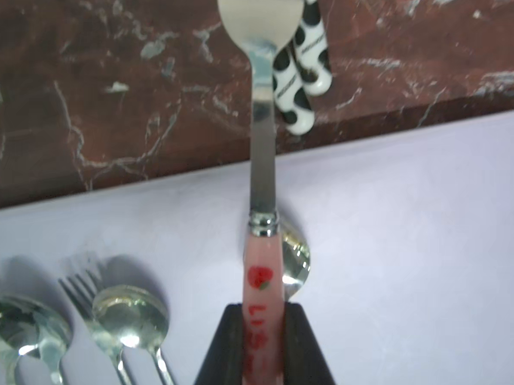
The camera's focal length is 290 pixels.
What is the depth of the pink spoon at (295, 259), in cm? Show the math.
Real span ≈ 3.5 cm
Edge pixels: (293, 225), (298, 289)
Span in the image = √((298 − 293)² + (289 − 225)²) = 64 px
Distance = focal length × real span ÷ span in the image = 290 × 3.5 ÷ 64 = 15.9 cm
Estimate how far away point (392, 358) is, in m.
0.17
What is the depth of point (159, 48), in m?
0.15
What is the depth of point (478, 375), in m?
0.17
